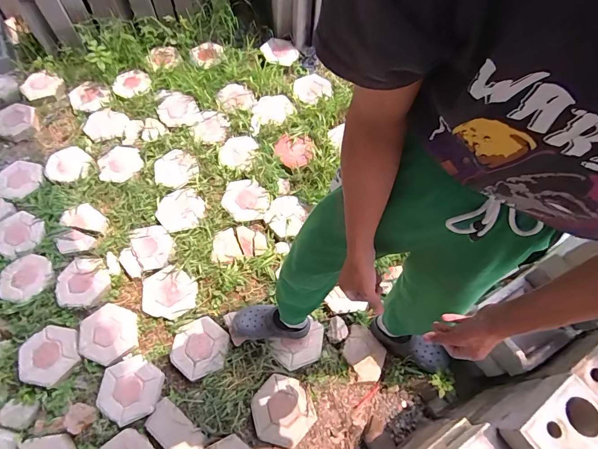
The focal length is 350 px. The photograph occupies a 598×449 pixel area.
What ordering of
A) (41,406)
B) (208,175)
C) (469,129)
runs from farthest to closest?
(208,175), (41,406), (469,129)

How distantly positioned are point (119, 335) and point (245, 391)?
0.50m

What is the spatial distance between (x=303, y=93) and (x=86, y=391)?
155.9cm

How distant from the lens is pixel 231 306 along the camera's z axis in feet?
4.30

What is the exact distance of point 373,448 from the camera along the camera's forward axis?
1101 millimetres

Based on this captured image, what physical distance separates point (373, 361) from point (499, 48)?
115.4cm

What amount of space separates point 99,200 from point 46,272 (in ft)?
1.14

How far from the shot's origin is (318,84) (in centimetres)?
177.3

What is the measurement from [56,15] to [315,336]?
1774 millimetres

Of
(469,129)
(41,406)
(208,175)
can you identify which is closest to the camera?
(469,129)

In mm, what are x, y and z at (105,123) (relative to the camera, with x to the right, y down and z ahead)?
(-912, -473, 1590)

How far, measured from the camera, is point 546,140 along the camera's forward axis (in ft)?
0.78

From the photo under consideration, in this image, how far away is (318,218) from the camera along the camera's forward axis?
665 mm

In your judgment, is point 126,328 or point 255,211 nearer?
point 126,328

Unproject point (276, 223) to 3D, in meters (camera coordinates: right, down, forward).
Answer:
(-0.095, -0.005, 1.422)

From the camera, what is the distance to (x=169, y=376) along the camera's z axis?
3.898 ft

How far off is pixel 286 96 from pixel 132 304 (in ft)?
3.90

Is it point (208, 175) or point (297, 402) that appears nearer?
point (297, 402)

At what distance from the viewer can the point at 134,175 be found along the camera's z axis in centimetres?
149.9

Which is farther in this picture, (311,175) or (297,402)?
(311,175)

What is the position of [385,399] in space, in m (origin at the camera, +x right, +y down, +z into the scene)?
(0.291, 0.594, 1.187)

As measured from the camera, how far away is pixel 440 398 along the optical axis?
1133 millimetres

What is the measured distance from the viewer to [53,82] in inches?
64.87
